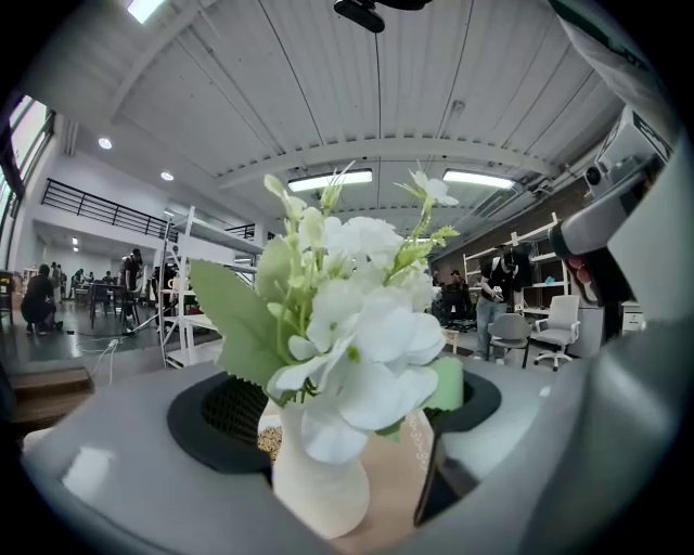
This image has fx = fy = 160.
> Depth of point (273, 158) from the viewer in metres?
1.91 metres
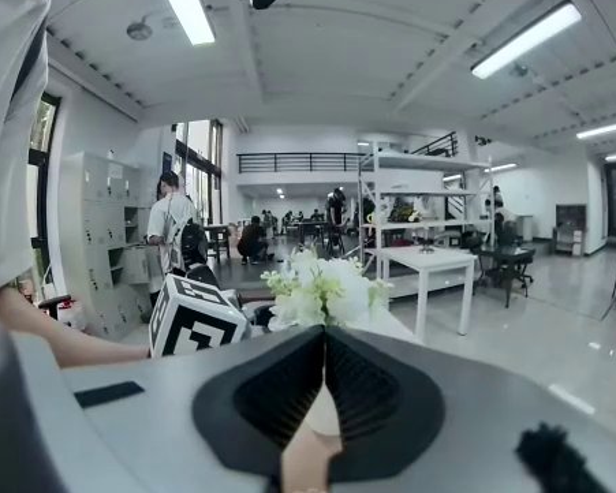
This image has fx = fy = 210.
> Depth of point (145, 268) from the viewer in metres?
2.19 metres
